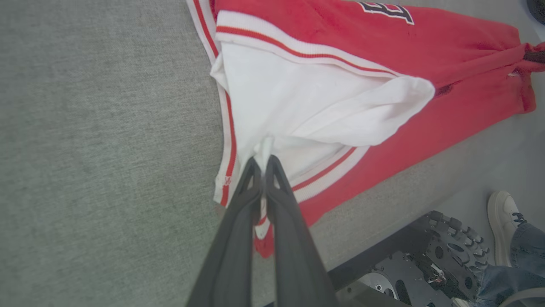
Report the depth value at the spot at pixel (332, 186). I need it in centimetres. ~15.6 cm.
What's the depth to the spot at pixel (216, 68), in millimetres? ~140 mm.
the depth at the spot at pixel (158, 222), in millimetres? ~122 mm.
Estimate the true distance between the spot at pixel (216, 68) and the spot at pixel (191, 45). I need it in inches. ~1.1 in.
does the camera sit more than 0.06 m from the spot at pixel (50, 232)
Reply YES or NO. YES.
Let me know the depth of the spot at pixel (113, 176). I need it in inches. ~4.6 in.
